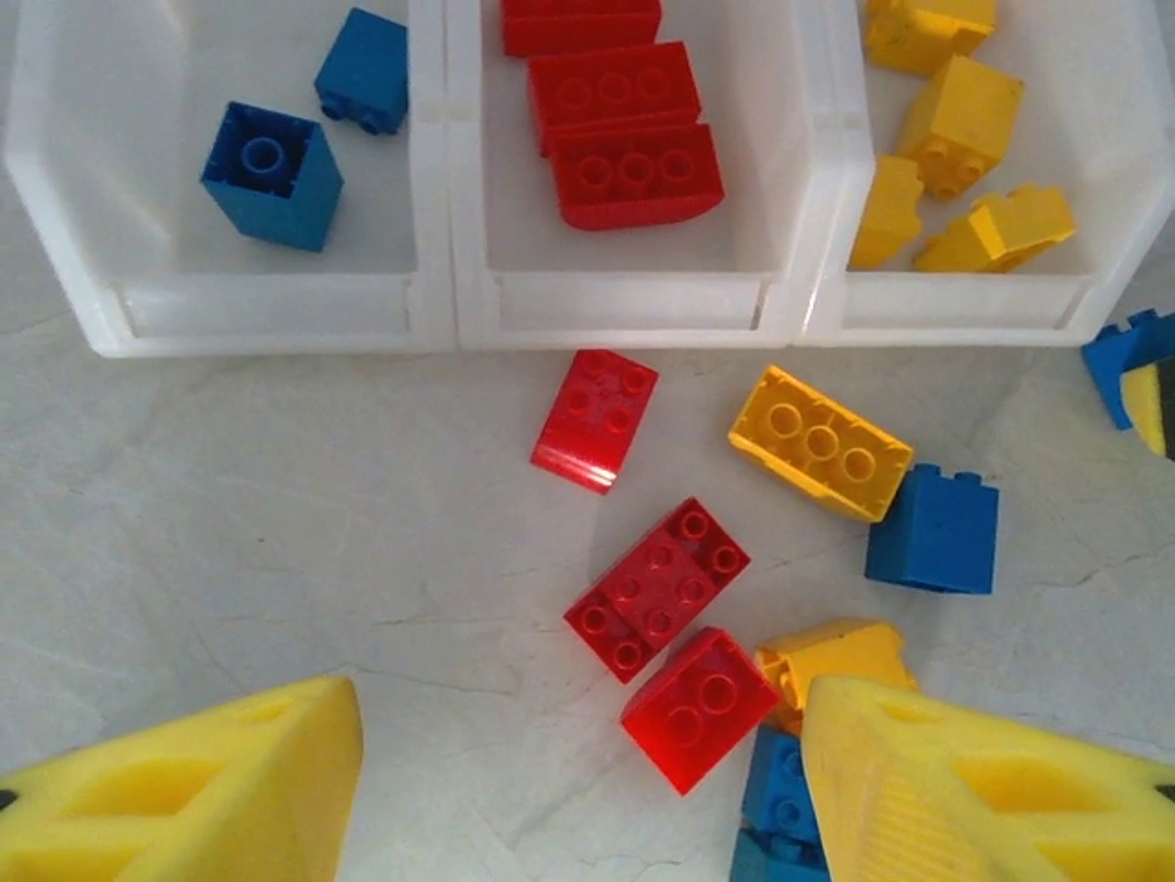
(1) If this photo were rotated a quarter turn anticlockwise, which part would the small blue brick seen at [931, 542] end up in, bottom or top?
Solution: top
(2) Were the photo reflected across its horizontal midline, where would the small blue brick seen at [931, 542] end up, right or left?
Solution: right
